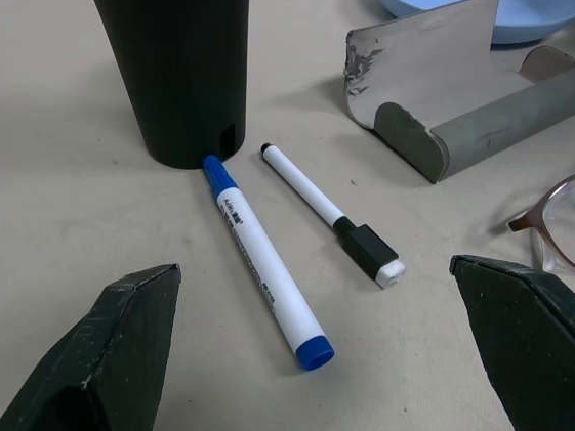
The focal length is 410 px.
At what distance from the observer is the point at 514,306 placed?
7.9cm

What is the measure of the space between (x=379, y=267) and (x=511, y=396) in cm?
8.4

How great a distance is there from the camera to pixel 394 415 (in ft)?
0.44

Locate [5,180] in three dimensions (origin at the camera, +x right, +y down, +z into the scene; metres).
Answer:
(-0.140, -0.017, 0.197)

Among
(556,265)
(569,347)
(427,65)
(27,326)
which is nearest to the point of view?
(569,347)

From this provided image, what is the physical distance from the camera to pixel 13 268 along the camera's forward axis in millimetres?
163

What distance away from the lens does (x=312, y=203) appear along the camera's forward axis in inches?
7.55

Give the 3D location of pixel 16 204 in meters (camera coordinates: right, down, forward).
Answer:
(-0.128, -0.005, 0.187)

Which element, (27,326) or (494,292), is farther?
(27,326)

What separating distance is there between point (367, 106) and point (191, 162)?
11.5 centimetres

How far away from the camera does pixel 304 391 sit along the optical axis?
0.448ft

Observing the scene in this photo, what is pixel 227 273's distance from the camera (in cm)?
16.8

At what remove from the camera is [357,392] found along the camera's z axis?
5.40 inches

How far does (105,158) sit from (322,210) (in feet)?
0.39

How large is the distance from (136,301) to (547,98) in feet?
0.81

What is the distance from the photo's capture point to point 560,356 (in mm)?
66

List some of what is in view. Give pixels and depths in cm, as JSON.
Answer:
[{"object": "black-capped marker", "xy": [328, 215], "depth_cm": 18.5}, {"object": "blue-capped marker", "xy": [265, 277], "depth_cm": 15.5}]

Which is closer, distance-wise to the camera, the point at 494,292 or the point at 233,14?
the point at 494,292
